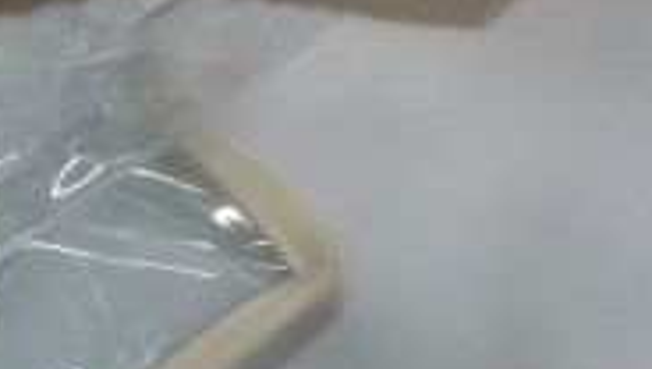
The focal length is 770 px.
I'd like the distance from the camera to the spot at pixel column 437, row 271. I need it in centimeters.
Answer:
18.0 centimeters
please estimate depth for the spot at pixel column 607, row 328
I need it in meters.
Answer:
0.181 meters
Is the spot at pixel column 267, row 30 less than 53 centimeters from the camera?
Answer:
Yes
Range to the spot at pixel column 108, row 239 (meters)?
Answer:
0.158 meters
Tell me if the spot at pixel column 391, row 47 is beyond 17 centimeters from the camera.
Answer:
Yes
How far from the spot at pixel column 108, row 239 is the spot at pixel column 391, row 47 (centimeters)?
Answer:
11.2 centimeters
